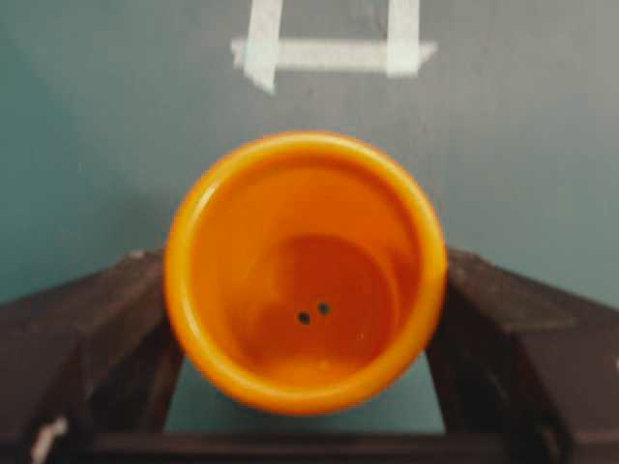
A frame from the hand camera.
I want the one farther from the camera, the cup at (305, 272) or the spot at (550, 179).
spot at (550, 179)
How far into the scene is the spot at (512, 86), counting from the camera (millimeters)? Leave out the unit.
203
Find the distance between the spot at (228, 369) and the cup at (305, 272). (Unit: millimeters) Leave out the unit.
49
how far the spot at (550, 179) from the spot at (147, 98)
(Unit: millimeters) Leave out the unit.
134
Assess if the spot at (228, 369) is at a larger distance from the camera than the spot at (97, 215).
no
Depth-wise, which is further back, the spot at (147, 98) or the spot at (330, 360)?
spot at (147, 98)
